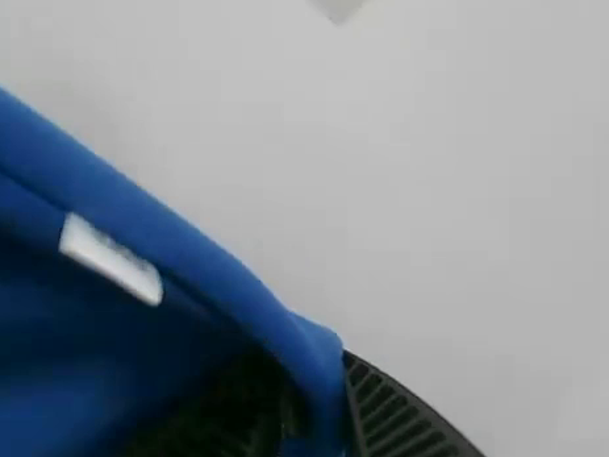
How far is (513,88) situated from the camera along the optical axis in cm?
52.8

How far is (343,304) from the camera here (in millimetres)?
636

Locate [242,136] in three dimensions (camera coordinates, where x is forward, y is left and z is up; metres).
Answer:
(0.574, 0.058, 0.087)

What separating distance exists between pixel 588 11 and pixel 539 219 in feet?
0.626

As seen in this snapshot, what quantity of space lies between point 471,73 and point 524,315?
0.850ft

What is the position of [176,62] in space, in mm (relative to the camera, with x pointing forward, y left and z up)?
(546, 112, 147)

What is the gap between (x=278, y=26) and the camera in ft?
1.728

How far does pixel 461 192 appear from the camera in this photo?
57.1 cm

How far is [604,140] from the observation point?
0.529 metres

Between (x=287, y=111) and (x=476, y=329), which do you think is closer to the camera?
(x=287, y=111)

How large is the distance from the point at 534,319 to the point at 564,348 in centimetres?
4.9

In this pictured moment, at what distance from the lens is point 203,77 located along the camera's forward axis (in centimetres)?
55.1

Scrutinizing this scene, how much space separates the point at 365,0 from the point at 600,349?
1.398 ft

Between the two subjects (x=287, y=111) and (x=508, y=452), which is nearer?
(x=287, y=111)

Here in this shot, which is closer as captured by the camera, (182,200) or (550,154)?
(550,154)

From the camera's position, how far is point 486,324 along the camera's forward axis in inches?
24.46

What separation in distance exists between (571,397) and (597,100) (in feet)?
1.065

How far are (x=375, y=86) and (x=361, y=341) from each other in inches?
10.96

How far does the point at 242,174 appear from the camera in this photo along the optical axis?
590mm

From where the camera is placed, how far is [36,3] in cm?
52.8

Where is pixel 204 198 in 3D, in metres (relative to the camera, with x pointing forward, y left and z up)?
(0.604, 0.099, 0.030)
